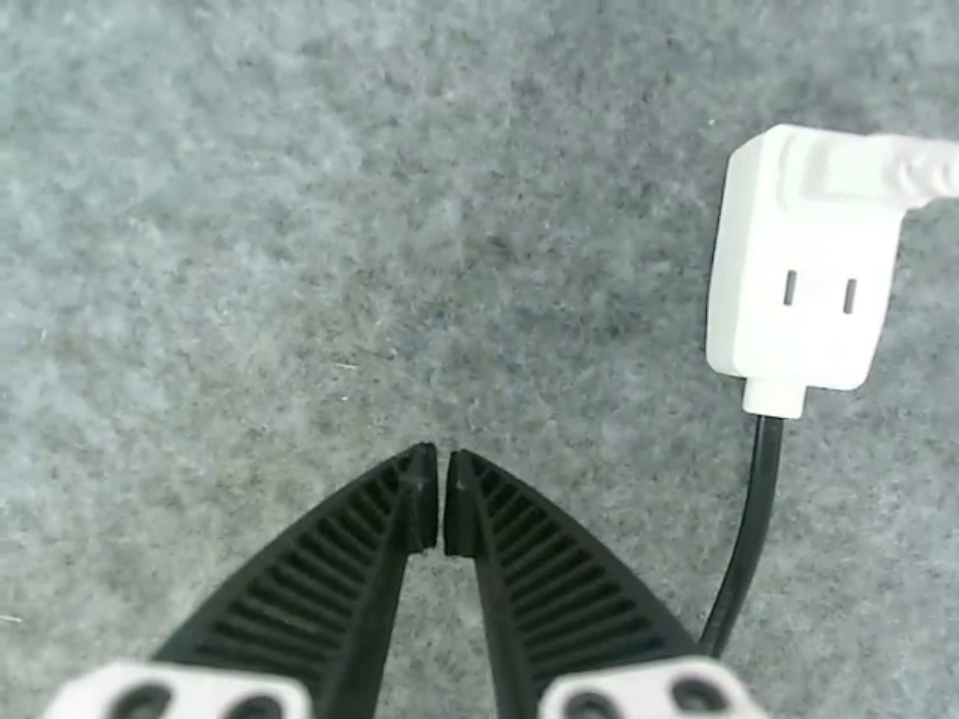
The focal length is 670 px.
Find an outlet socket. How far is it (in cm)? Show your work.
Position in the image: (803, 286)
Edges: (815, 386), (846, 133)
Size in the image = sqrt((846 - 815)^2 + (386 - 133)^2) = 255 px
Real size ≈ 4.8 cm
Depth = focal length * real size / size in the image = 670 * 4.8 / 255 = 12.6 cm
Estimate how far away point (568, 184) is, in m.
0.148
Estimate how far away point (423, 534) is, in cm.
11.9
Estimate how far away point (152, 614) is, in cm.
14.8
